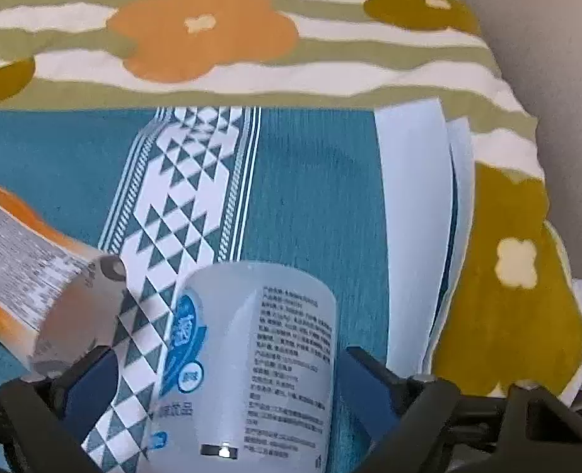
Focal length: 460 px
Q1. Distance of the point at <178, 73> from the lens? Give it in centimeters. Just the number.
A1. 58.6

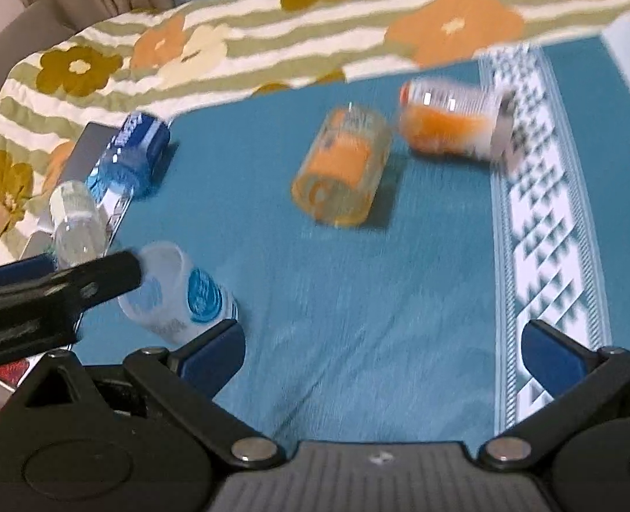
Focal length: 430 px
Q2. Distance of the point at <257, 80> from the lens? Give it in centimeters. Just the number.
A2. 88.9

